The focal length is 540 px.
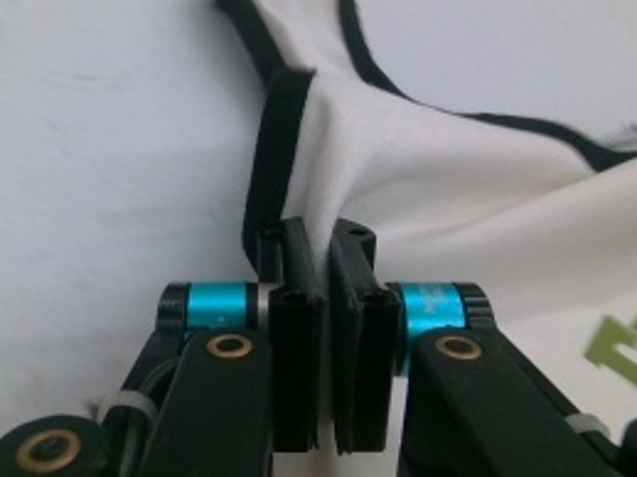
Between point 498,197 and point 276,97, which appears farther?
point 498,197

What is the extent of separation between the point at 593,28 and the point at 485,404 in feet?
0.91

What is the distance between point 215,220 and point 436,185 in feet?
0.21

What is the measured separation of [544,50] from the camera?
0.25 m

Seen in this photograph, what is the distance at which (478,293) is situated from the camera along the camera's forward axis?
3.54 inches

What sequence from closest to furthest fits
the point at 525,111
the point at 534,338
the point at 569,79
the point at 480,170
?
1. the point at 534,338
2. the point at 480,170
3. the point at 525,111
4. the point at 569,79

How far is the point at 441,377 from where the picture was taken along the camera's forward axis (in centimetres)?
6.9

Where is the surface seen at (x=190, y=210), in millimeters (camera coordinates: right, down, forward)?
(-34, -7, 140)

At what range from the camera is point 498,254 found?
0.15m

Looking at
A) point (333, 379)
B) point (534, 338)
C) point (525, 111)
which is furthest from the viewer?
point (525, 111)

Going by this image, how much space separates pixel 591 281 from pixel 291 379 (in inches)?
4.50

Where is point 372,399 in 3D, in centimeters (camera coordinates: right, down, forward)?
(0.8, 2.5, 8.4)

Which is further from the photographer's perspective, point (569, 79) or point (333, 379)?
point (569, 79)

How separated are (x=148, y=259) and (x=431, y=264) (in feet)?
0.23

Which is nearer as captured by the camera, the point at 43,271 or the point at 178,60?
the point at 43,271

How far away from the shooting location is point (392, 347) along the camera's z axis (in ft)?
0.27

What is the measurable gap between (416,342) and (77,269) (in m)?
0.08

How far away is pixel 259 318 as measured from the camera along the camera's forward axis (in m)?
0.09

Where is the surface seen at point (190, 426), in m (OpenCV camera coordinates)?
(-0.014, 0.021, 0.056)

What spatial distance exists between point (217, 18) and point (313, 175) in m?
0.10

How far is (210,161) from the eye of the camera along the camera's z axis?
152 mm

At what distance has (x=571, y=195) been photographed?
173 millimetres

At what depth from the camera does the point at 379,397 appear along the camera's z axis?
8.4 centimetres
